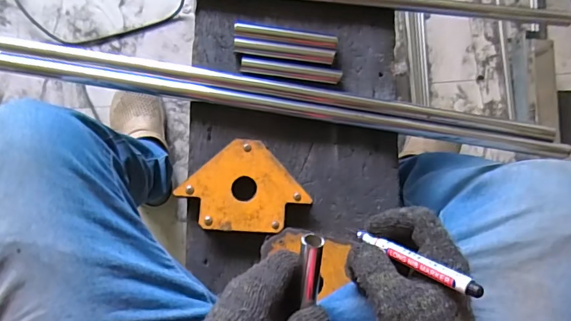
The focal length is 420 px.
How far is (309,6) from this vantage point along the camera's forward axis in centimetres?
52.0

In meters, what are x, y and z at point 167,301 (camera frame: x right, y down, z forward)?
(-0.102, 0.122, 0.360)

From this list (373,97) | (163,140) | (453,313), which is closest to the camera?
(453,313)

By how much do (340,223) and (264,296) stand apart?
178 mm

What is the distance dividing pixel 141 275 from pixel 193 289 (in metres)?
0.052

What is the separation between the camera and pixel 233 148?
0.471 metres

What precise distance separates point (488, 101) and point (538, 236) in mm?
669

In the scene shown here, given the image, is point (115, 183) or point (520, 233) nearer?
point (520, 233)

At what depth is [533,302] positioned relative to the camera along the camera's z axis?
34.6cm

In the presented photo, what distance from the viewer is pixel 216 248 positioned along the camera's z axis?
1.543ft

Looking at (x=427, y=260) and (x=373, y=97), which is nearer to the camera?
(x=427, y=260)

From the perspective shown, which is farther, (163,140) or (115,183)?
(163,140)

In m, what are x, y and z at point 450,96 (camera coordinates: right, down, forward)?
(0.374, -0.146, 0.946)

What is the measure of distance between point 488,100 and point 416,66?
0.186 metres

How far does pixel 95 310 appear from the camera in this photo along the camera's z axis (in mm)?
329

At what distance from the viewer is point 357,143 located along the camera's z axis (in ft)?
1.635

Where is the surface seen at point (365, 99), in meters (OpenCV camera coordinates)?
(0.096, -0.074, 0.506)

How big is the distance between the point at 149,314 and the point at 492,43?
940 millimetres

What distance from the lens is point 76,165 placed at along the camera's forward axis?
1.179 feet

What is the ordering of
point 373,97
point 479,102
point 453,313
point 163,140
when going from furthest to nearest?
point 479,102
point 163,140
point 373,97
point 453,313

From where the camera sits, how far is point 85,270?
0.333m

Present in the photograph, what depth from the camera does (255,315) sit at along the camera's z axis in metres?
0.314

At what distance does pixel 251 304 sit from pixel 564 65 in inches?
39.11
